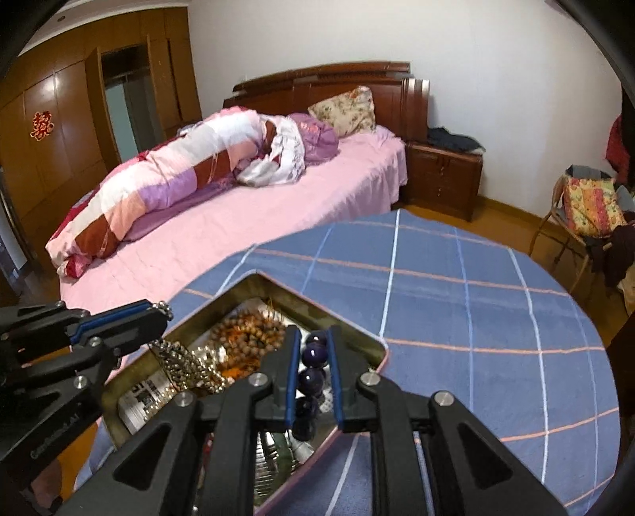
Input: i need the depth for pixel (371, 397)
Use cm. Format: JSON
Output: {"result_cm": 7}
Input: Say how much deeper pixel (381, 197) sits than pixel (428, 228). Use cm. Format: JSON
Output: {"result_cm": 79}
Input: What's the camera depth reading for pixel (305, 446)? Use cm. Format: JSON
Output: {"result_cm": 14}
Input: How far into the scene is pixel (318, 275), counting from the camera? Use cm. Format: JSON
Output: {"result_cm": 27}
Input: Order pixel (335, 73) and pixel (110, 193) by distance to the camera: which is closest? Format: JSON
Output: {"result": "pixel (110, 193)"}
